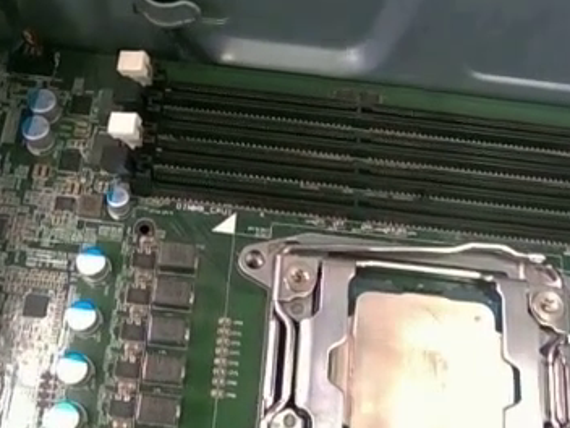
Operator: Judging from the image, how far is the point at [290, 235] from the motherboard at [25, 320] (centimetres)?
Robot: Approximately 7.8 centimetres.
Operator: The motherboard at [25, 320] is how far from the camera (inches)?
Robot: 6.6 inches.
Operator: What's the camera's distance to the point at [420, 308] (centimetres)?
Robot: 17.7 centimetres or so.
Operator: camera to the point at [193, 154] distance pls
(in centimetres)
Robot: 18.7 centimetres or so.
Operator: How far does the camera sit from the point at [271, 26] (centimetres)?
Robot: 19.4 centimetres from the camera.
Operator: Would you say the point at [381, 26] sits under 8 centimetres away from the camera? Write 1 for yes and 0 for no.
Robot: 0
